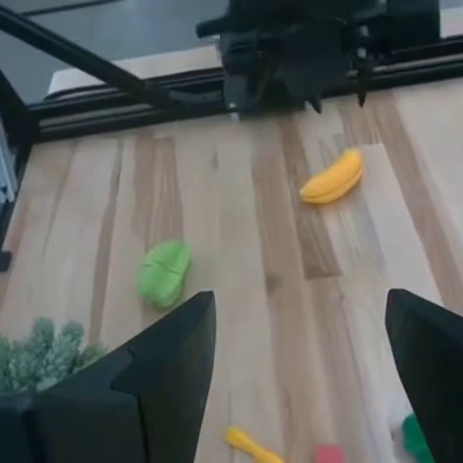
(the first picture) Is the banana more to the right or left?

right

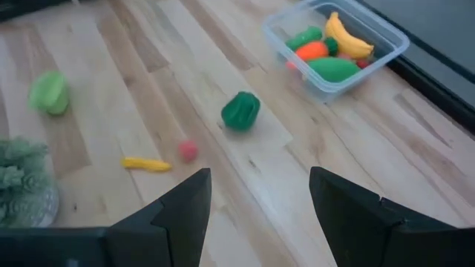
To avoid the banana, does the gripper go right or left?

left

